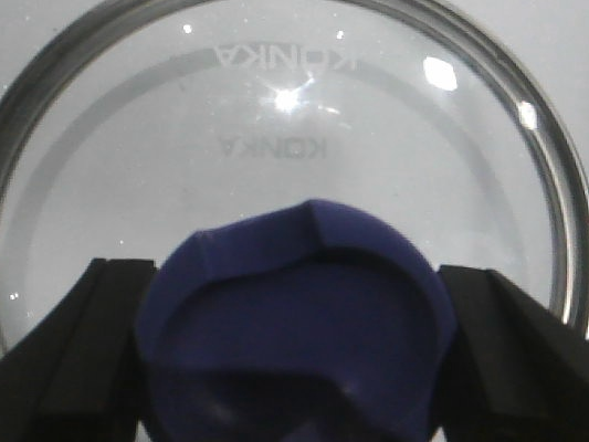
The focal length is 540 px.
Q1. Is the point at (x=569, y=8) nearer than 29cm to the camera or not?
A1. Yep

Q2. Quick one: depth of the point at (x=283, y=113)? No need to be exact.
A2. Approximately 17cm

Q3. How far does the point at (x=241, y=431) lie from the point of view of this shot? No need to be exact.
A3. Approximately 9cm

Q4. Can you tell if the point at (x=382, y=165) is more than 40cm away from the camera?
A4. Nope

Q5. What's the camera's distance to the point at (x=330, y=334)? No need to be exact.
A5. Approximately 9cm

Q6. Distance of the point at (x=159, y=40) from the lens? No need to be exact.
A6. Approximately 16cm

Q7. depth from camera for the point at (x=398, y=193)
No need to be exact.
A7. Approximately 18cm

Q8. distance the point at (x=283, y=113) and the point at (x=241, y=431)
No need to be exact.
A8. Approximately 10cm

